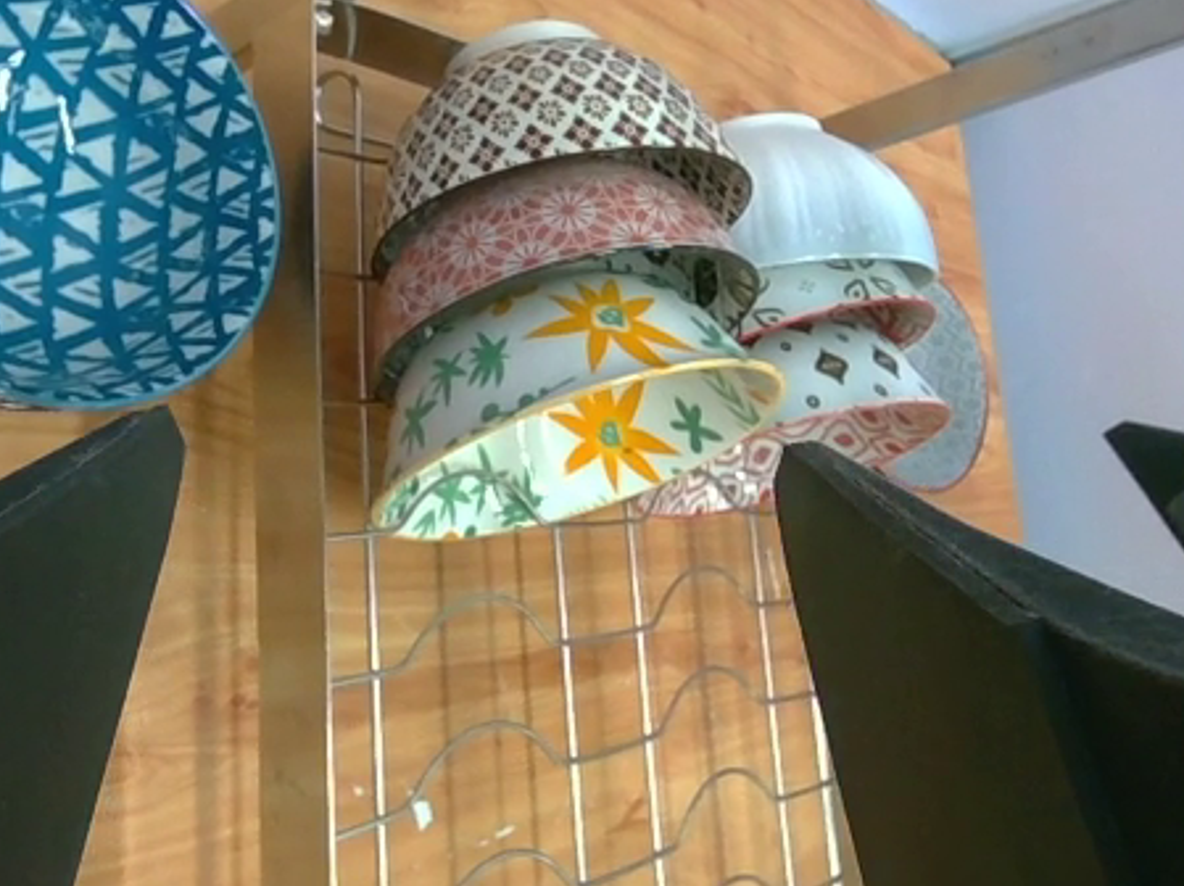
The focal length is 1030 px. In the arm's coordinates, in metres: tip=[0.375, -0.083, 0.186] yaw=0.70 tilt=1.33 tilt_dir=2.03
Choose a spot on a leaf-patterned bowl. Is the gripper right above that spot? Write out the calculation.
Leaf-patterned bowl: at (589, 388)
Where the gripper would land: (18, 549)
Offset right in the image ≈ 0.077 m
Offset up in the image ≈ 0.034 m
Image right, in the arm's axes = (cos(yaw), sin(yaw)) = (cos(0.70), sin(0.70)) = (0.765, 0.644)
Image up, in the arm's axes = (-sin(yaw), cos(yaw)) = (-0.644, 0.765)
Move = offset right × image right + offset up × image up = 0.077 × (0.765, 0.644) + 0.034 × (-0.644, 0.765) = (0.037, 0.076) m
New position = tip + move = (0.375, -0.083) + (0.037, 0.076) = (0.412, -0.007) m
Distance to move = √(0.037² + 0.076²) = 0.085 m
Lined up (within 0.02 m)? 0.085 ≥ 0.02, so no
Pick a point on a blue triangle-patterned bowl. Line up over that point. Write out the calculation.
Blue triangle-patterned bowl: at (17, 146)
Where the gripper would land: (18, 549)
Offset right in the image ≈ -0.029 m
Offset up in the image ≈ 0.095 m
Image right, in the arm's axes = (cos(yaw), sin(yaw)) = (cos(0.70), sin(0.70)) = (0.765, 0.644)
Image up, in the arm's axes = (-sin(yaw), cos(yaw)) = (-0.644, 0.765)
Move = offset right × image right + offset up × image up = -0.029 × (0.765, 0.644) + 0.095 × (-0.644, 0.765) = (-0.083, 0.054) m
New position = tip + move = (0.375, -0.083) + (-0.083, 0.054) = (0.292, -0.029) m
Distance to move = √((-0.083)² + 0.054²) = 0.099 m
Lined up before moving (within 0.02 m)? 0.099 ≥ 0.02, so no
